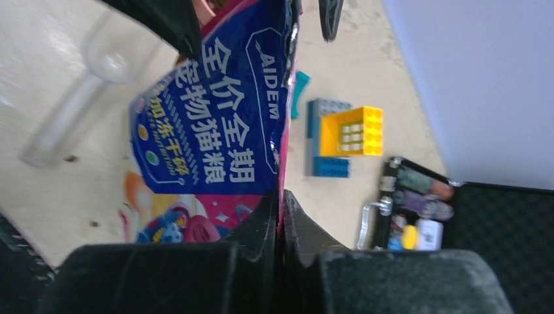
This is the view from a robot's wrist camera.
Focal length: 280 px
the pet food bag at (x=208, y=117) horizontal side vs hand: left
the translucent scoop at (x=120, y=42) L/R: left
